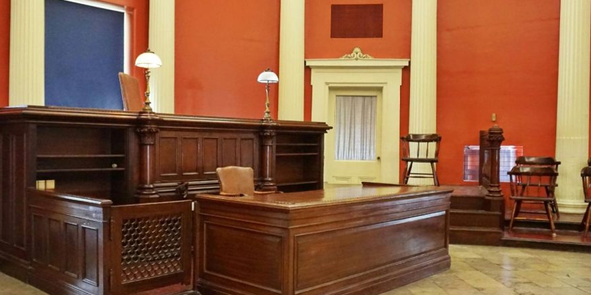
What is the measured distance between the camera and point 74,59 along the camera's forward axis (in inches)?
302

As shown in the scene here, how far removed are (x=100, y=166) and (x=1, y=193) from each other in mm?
1020

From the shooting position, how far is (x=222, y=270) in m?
3.91

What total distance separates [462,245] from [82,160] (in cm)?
462

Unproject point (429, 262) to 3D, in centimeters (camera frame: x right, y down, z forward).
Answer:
(125, 108, 502)

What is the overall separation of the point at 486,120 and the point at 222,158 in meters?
5.04

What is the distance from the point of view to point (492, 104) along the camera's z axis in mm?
9060

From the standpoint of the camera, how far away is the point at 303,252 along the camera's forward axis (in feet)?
12.0

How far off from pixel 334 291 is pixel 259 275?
0.60 metres

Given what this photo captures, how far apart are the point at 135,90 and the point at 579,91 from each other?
6730 millimetres

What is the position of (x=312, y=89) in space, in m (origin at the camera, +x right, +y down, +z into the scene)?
(0.30, -1.06, 9.42)

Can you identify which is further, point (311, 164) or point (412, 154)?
point (412, 154)

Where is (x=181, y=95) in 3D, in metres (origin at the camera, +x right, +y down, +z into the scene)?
(-1.97, -0.91, 8.86)

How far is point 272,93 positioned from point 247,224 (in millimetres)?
5814

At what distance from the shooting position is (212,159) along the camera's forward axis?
20.2ft

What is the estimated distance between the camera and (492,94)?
9057mm

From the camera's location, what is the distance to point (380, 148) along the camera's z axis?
372 inches

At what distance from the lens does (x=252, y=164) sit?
661 centimetres

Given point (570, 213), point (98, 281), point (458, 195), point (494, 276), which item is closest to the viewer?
point (98, 281)

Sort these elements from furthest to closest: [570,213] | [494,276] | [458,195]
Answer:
[570,213]
[458,195]
[494,276]

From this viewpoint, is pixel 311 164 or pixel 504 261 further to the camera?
pixel 311 164

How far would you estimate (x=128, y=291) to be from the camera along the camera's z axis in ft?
12.0

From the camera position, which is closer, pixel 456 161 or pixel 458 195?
pixel 458 195
